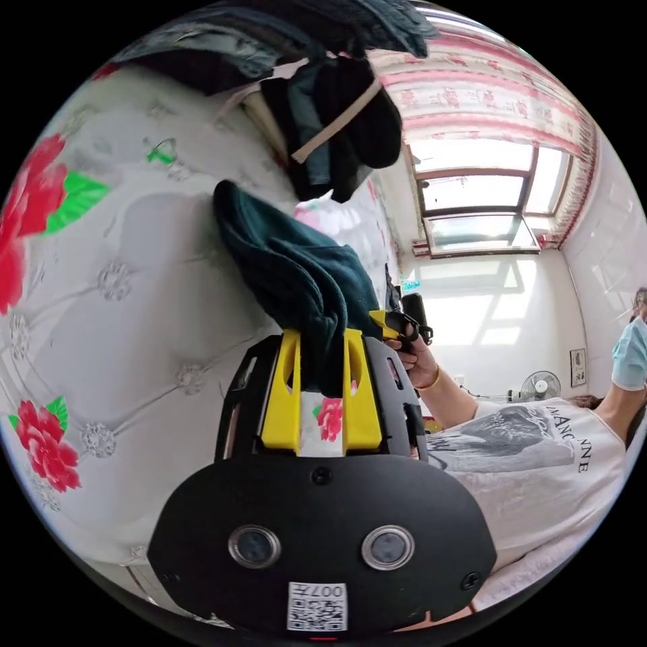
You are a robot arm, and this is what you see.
Tell me how far into the scene the point at <386, 282> sits, measured from the camera.

1.58 m

Guess how far the point at <205, 302> is from the lens.

0.23 m

please estimate depth for the point at <448, 237>

2.52 m

Tell me the distance from the viewpoint to the point at <201, 226>.

0.21 m

How far does the point at <397, 184> lie from the point of view of this shot?

1.83 m

Camera-to-point at <484, 385> range?

2.05 m

What is the distance between the point at <386, 282> and the point at <448, 237>, measured point to point?

2.07 m

Could you estimate how far the point at <459, 365> is from the camera?

2.30 m

